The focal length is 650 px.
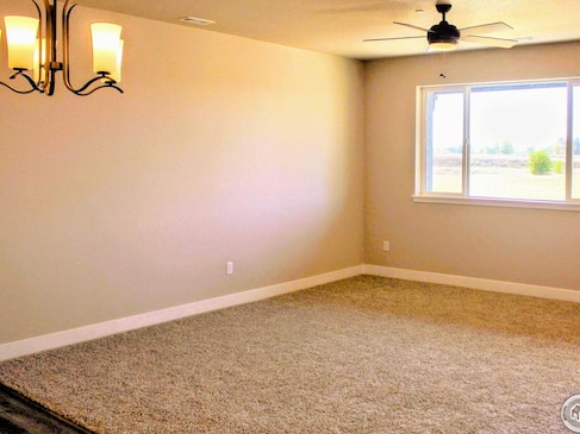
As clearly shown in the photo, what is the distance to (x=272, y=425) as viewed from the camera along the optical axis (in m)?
3.33

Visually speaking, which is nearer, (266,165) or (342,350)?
(342,350)

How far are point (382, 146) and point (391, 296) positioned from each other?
1.87m

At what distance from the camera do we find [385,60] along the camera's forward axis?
7153 millimetres

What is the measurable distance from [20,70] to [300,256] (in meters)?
4.18

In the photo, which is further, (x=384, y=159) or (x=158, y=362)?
(x=384, y=159)

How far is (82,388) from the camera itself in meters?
3.89

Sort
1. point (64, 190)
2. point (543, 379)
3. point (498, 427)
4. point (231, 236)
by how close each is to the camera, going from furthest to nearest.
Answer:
1. point (231, 236)
2. point (64, 190)
3. point (543, 379)
4. point (498, 427)

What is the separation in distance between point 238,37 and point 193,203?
1555mm

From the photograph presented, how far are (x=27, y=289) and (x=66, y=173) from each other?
0.84 m

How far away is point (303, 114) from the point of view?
21.6ft

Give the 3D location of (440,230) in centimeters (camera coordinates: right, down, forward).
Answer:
(160, 14, 690)

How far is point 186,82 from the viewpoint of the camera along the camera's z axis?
544cm

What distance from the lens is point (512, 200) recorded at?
6.39 meters

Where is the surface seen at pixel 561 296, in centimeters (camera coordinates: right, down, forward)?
(258, 76, 609)

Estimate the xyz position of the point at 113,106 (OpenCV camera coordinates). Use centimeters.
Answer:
(-132, -83, 495)

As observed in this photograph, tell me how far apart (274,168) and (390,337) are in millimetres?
2181

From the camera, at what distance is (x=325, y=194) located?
6943 millimetres

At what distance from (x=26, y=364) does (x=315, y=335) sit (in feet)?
6.48

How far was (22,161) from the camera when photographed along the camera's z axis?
4466mm

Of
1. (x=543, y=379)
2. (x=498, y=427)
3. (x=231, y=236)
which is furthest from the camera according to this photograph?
(x=231, y=236)

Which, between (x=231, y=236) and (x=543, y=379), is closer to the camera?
(x=543, y=379)

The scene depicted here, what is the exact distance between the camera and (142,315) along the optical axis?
17.3 feet
